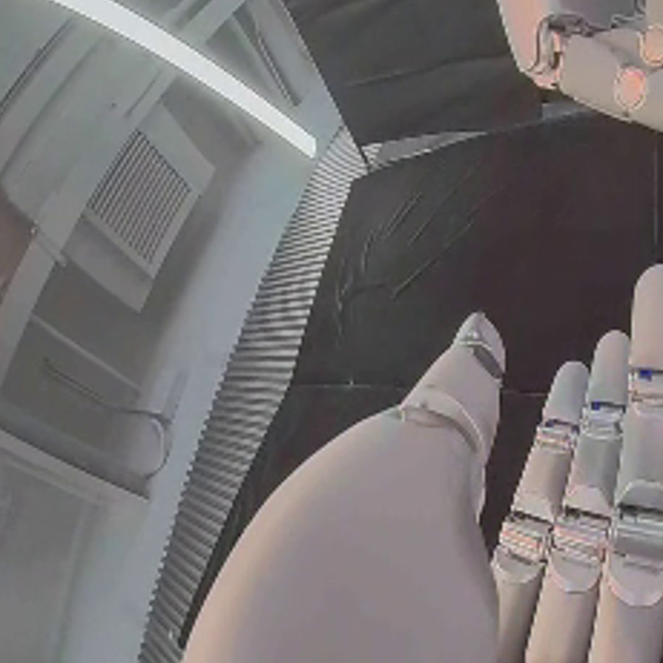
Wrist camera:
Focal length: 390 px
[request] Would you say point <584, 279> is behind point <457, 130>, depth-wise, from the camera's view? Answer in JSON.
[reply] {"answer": false}
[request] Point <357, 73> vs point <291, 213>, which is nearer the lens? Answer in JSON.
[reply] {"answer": "point <357, 73>"}
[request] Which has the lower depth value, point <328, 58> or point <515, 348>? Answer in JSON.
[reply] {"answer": "point <515, 348>"}
